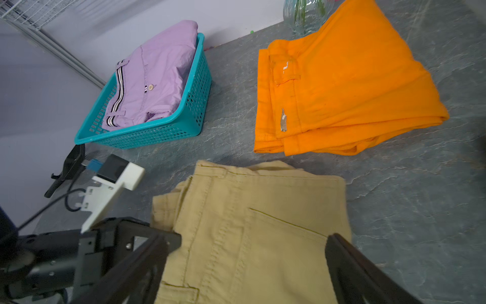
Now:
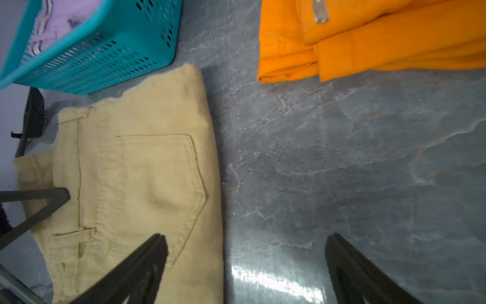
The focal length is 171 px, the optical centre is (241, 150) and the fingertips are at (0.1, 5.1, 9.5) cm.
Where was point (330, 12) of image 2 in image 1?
[287, 127]
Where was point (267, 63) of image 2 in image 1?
[259, 144]
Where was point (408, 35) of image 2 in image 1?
[320, 139]
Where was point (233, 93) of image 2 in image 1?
[238, 157]
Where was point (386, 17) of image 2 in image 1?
[310, 131]
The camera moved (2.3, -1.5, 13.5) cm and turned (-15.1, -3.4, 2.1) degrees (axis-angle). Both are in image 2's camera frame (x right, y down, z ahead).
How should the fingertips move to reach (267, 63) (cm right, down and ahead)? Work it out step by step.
Match in image 1: (259, 144)
Lens distortion: small, but non-square pixels can throw off triangulation
Estimated depth ≈ 17.0 cm
Right of the camera ≈ 2.6 cm
Down from the camera ≈ -8.0 cm
From the fingertips = (right, down, depth) − fingertips = (2.6, -8.0, 17.0) − (0.1, 5.1, 9.5) = (2.5, -13.1, 7.5) cm
Between the fingers? no
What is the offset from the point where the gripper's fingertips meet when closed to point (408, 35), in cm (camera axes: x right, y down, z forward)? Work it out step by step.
Match in image 1: (320, 139)
Lens distortion: small
Without the rotation = (320, 139) rotated by (15.1, 3.4, -2.1) degrees = (336, 87)
Disparity in x = 336 − 408 = -72 px
Pixels from centre = 336 − 241 = 95 px
Depth = (focal length × move right − pixels from centre × move ahead) ÷ disparity = (171 × 2.3 − 95 × 13.5) ÷ (-72) = (393.3 − 1282.5) ÷ (-72) = -889.2 ÷ (-72) = 12.4 cm
Right of the camera ≈ 12.2 cm
Down from the camera ≈ -7.9 cm
From the fingertips = (right, down, depth) − fingertips = (12.2, -7.9, 12.4) − (0.1, 5.1, 9.5) = (12.1, -13.0, 2.9) cm
Between the fingers? no
